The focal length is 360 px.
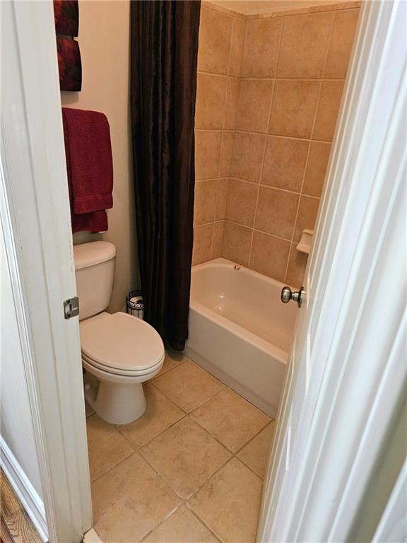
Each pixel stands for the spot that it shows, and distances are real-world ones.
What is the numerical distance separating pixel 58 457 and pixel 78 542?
425 mm

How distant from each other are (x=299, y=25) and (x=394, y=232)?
2.03 meters

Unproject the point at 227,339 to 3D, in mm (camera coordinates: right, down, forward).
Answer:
(128, 369, 1960)

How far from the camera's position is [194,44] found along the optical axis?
64.9 inches

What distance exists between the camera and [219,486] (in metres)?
1.50

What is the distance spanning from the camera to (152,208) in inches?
76.0

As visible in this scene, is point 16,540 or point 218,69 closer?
point 16,540

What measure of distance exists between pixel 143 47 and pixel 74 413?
1.60 m

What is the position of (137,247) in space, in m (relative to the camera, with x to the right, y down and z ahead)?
(-0.39, -0.14, 2.16)

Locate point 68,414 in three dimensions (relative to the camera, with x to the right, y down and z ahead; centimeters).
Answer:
(-39, 41, 104)

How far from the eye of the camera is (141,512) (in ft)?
4.53

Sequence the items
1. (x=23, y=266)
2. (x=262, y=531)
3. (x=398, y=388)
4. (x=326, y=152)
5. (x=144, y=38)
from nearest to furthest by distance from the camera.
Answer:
(x=398, y=388) < (x=23, y=266) < (x=262, y=531) < (x=144, y=38) < (x=326, y=152)

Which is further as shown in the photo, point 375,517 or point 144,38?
point 144,38

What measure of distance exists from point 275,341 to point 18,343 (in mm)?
1656

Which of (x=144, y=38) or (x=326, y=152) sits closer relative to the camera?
(x=144, y=38)

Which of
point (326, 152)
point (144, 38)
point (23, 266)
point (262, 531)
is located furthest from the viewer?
point (326, 152)

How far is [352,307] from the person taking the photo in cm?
48

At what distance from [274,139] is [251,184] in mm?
323

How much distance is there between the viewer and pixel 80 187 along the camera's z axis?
1.67 m

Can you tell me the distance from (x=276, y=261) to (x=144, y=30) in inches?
58.7

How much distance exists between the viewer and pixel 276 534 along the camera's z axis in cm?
76

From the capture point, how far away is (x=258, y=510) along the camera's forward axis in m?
1.43

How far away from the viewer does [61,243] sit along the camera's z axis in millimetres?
851
